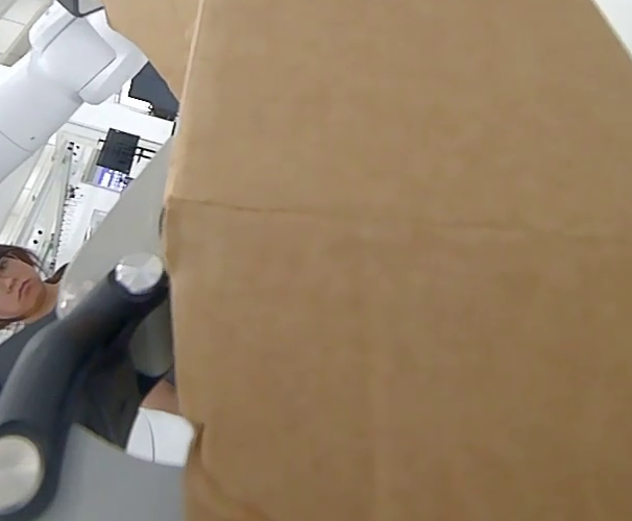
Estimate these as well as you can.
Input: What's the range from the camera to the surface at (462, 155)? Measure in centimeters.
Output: 7.5 centimeters
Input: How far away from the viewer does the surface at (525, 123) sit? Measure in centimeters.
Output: 8.1 centimeters
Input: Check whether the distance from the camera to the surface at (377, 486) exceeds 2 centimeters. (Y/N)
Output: Y
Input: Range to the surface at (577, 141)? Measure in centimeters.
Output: 8.1 centimeters
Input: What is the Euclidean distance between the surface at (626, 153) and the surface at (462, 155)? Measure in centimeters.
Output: 2.7 centimeters
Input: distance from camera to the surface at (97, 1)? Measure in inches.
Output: 7.0 inches
